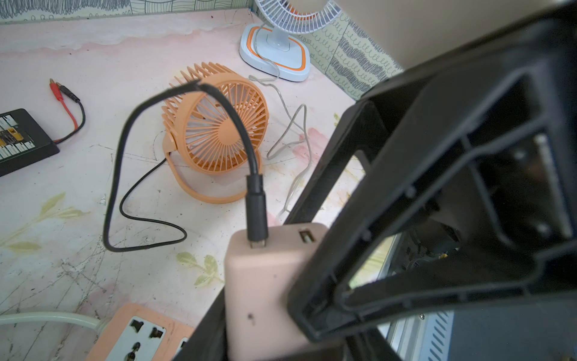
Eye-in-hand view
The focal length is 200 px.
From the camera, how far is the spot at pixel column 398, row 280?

6.3 cm

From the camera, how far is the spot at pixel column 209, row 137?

24.9 cm

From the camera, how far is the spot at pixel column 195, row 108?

22.0 cm

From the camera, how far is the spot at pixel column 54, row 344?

18.4 cm

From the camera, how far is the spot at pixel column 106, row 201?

25.6 cm

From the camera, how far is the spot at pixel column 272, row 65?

49.4 cm

